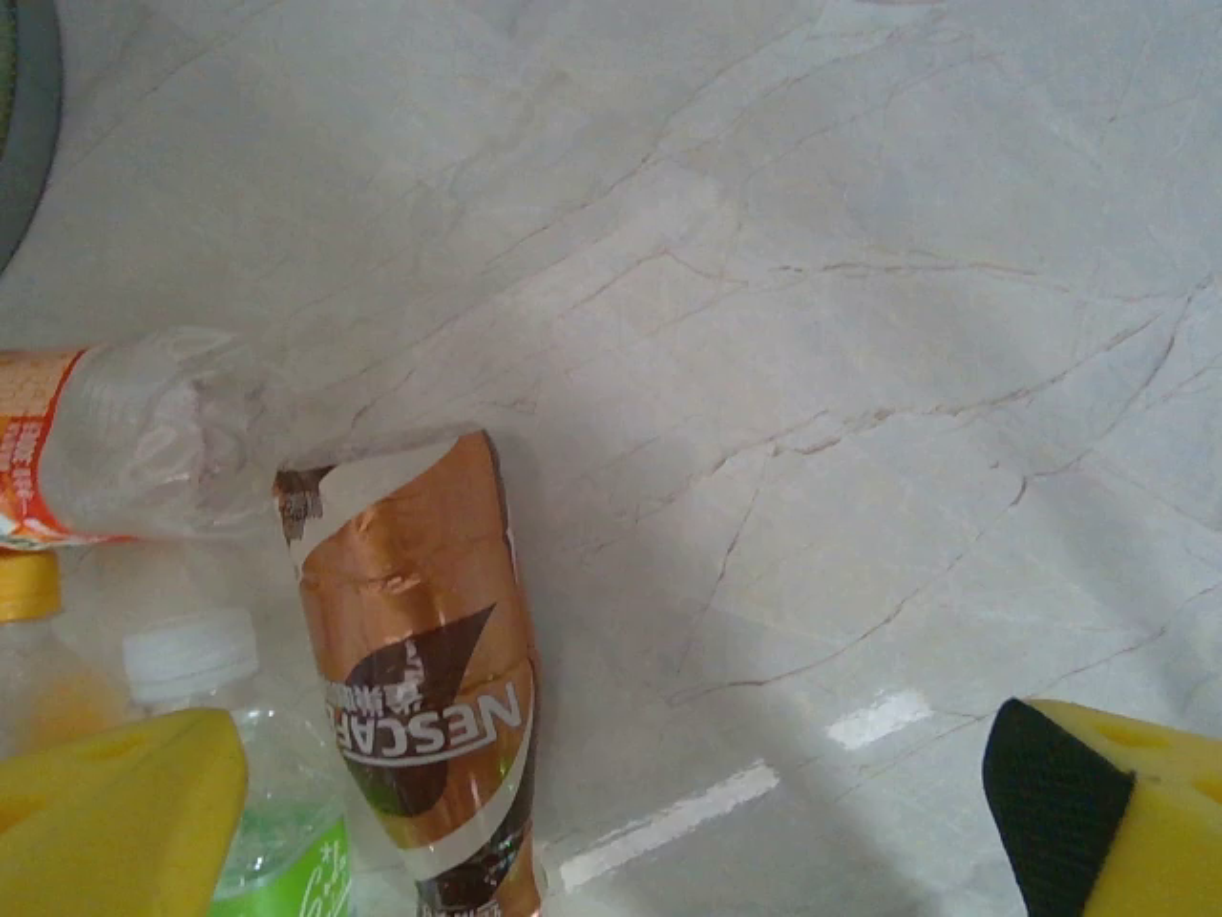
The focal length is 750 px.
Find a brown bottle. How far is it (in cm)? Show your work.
Location: (421, 650)
Endpoints: (328, 708), (536, 666)
Size in the image = √((536 - 328)² + (708 - 666)²) = 212 px
Actual size ≈ 5.2 cm
Depth = focal length × actual size / size in the image = 750 × 5.2 / 212 = 18.4 cm
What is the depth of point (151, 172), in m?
0.24
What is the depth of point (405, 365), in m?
0.23
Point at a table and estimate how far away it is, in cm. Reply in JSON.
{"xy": [860, 383], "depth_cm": 22.8}
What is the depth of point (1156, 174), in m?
0.23
